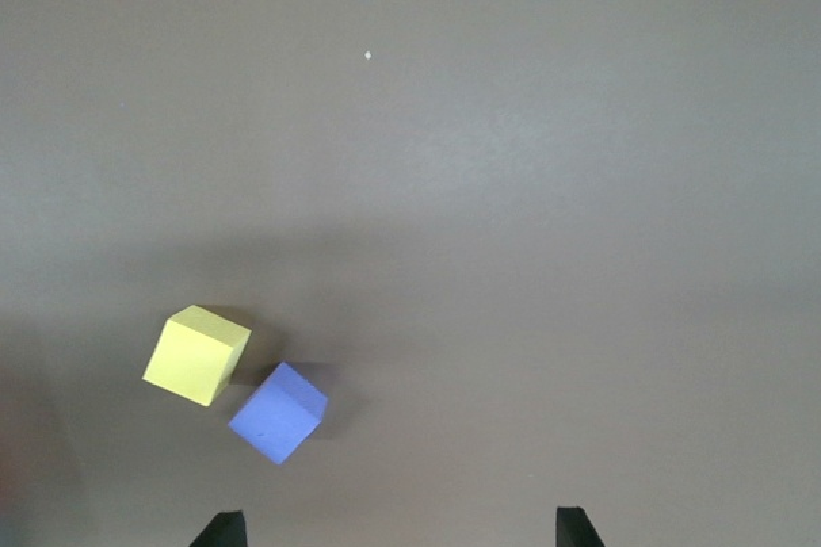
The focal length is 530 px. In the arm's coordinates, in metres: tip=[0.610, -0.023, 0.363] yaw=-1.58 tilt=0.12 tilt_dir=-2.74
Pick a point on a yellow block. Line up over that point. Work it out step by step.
Yellow block: pixel (199, 345)
Going straight down, the gripper lands at: (403, 303)
Gap right in the image ≈ -0.177 m
Gap up in the image ≈ -0.021 m
Image right, in the arm's axes = (cos(yaw), sin(yaw)) = (cos(-1.58), sin(-1.58)) = (-0.009, -1.000)
Image up, in the arm's axes = (-sin(yaw), cos(yaw)) = (1.000, -0.009)
Move = gap right · image right + gap up · image up = -0.177 · (-0.009, -1.000) + (-0.021) · (1.000, -0.009) = (-0.019, 0.177) m
Goal = tip + move = (0.610, -0.023) + (-0.019, 0.177) = (0.591, 0.154) m
Distance to move = √((-0.019)² + 0.177²) = 0.178 m
Lined up before moving (within 0.02 m)? 0.178 ≥ 0.02, so no
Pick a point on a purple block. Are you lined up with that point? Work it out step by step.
Purple block: pixel (281, 413)
Going straight down, the gripper lands at: (403, 303)
Gap right in the image ≈ -0.113 m
Gap up in the image ≈ -0.087 m
Image right, in the arm's axes = (cos(yaw), sin(yaw)) = (cos(-1.58), sin(-1.58)) = (-0.009, -1.000)
Image up, in the arm's axes = (-sin(yaw), cos(yaw)) = (1.000, -0.009)
Move = gap right · image right + gap up · image up = -0.113 · (-0.009, -1.000) + (-0.087) · (1.000, -0.009) = (-0.086, 0.114) m
Goal = tip + move = (0.610, -0.023) + (-0.086, 0.114) = (0.524, 0.091) m
Distance to move = √((-0.086)² + 0.114²) = 0.143 m
Lined up (within 0.02 m)? 0.143 ≥ 0.02, so no
